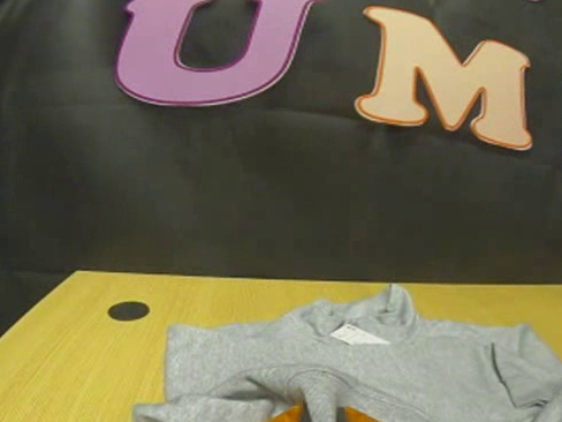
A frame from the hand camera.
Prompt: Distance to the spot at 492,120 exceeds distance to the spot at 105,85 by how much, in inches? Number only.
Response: 3.2

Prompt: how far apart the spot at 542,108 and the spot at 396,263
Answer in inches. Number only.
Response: 17.2

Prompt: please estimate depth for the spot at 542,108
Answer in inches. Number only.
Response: 21.1

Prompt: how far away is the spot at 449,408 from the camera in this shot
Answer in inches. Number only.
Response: 9.9

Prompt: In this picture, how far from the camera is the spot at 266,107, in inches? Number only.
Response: 19.0

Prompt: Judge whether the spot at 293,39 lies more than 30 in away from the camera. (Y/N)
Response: N.

